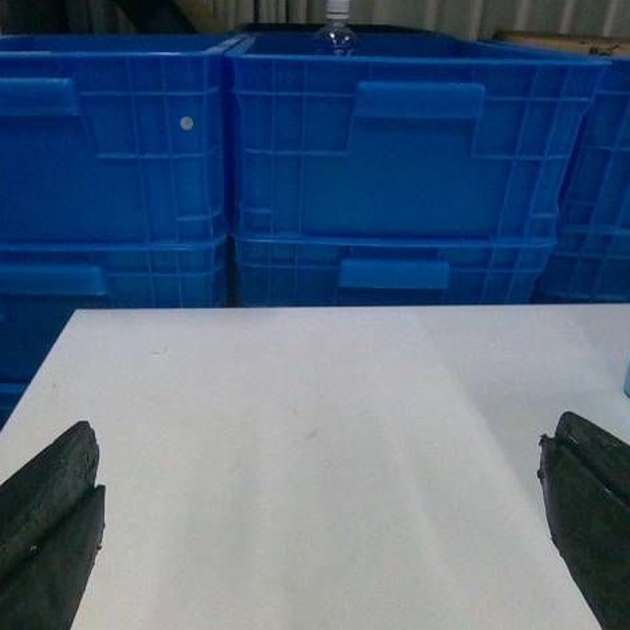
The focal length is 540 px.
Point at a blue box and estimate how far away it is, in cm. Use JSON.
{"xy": [429, 134], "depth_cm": 46.5}
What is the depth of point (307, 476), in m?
0.330
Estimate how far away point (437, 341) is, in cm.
46.3
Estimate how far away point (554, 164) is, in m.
0.487
